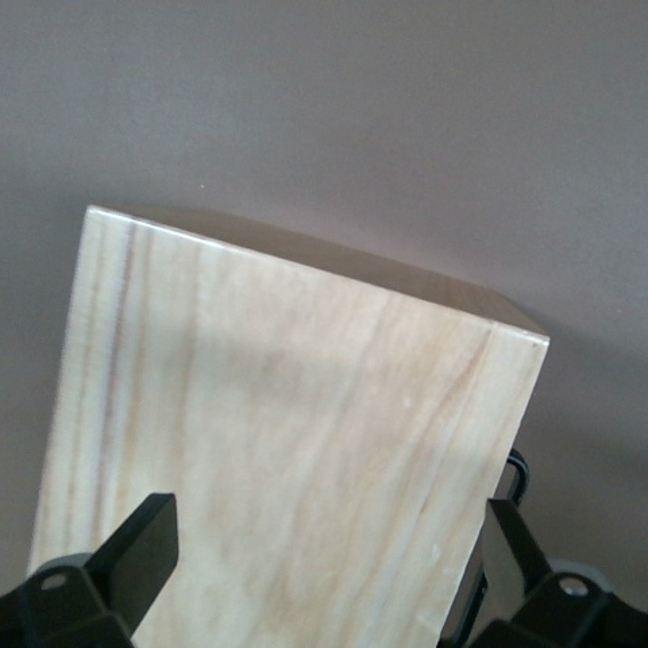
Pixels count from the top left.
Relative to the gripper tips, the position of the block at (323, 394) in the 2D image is higher.
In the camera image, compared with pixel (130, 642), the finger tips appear higher.
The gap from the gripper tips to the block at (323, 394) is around 13 cm.
